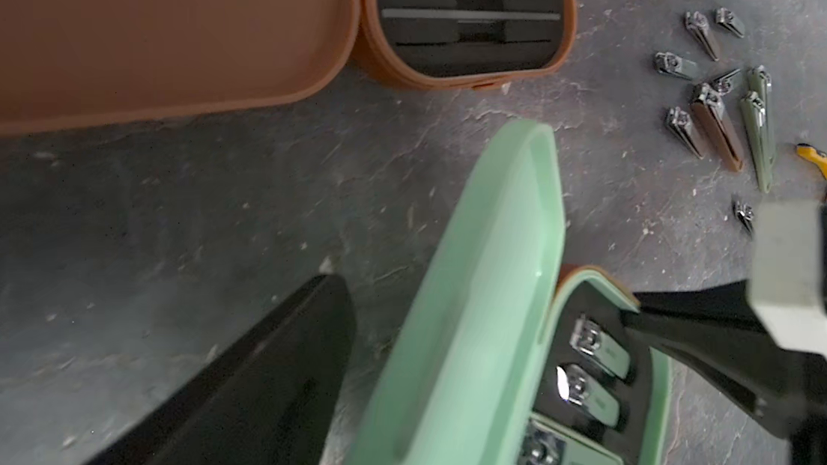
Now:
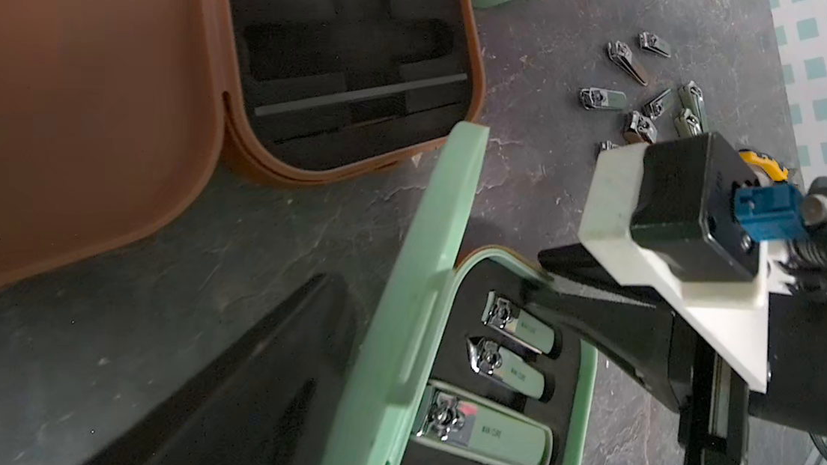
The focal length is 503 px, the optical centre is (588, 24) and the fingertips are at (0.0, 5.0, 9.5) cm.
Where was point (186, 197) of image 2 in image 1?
[325, 76]
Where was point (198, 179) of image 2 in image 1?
[335, 62]
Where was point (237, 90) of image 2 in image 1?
out of view
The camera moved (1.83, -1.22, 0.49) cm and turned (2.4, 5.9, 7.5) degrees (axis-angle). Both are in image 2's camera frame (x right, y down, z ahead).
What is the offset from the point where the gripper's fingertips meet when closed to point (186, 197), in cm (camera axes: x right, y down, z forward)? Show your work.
Match in image 1: (325, 76)
Lens distortion: small
With the camera's turn undone = (325, 76) rotated by (-2.4, -5.9, -7.5) degrees = (264, 141)
Shift in x = 264 − 186 = 78 px
Pixels from centre = 264 − 588 = -324 px
Depth = (focal length × move right − pixels from centre × move ahead) / shift = (503 × 1.83 − (-324) × 0.49) / 78 = (920.49 − (-158.76)) / 78 = 1079.25 / 78 = 13.8 cm
Right of the camera ≈ -11.1 cm
Down from the camera ≈ 4.5 cm
From the fingertips = (right, down, depth) − fingertips = (-11.1, 4.5, 13.8) − (0.0, 5.0, 9.5) = (-11.1, -0.5, 4.3) cm
Would closing now pinch that exact spot? no
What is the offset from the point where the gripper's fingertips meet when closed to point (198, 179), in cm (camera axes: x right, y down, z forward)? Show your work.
Match in image 1: (335, 62)
Lens distortion: small
With the camera's turn undone = (335, 62) rotated by (-2.4, -5.9, -7.5) degrees = (274, 125)
Shift in x = 274 − 198 = 76 px
Pixels from centre = 274 − 588 = -314 px
Depth = (focal length × move right − pixels from centre × move ahead) / shift = (503 × 1.83 − (-314) × 0.49) / 76 = (920.49 − (-153.86)) / 76 = 1074.35 / 76 = 14.1 cm
Right of the camera ≈ -11.0 cm
Down from the camera ≈ 4.1 cm
From the fingertips = (right, down, depth) − fingertips = (-11.0, 4.1, 14.1) − (0.0, 5.0, 9.5) = (-11.0, -0.9, 4.6) cm
Would closing now pinch that exact spot? no
